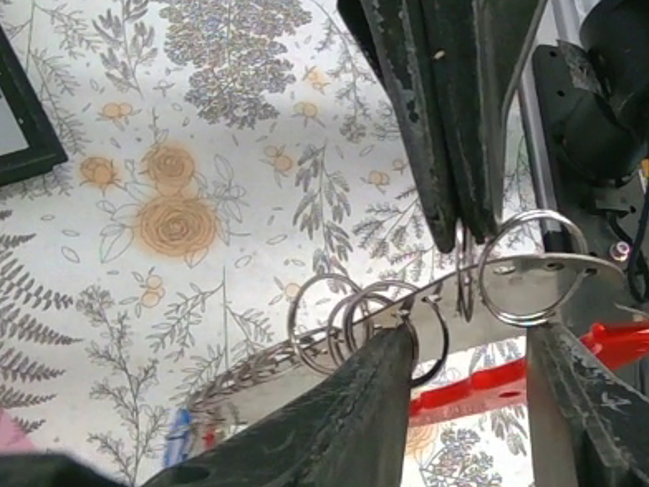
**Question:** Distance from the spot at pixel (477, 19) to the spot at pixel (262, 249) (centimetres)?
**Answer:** About 33.8 centimetres apart.

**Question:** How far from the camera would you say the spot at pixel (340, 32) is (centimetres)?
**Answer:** Somewhere near 53.4 centimetres.

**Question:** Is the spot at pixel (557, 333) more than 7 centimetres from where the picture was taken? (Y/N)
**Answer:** Y

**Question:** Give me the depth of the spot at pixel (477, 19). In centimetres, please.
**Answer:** It's 11.2 centimetres away.

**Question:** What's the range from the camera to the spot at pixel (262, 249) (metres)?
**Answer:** It's 0.442 metres away.

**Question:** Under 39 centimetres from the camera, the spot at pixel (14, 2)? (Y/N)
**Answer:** N

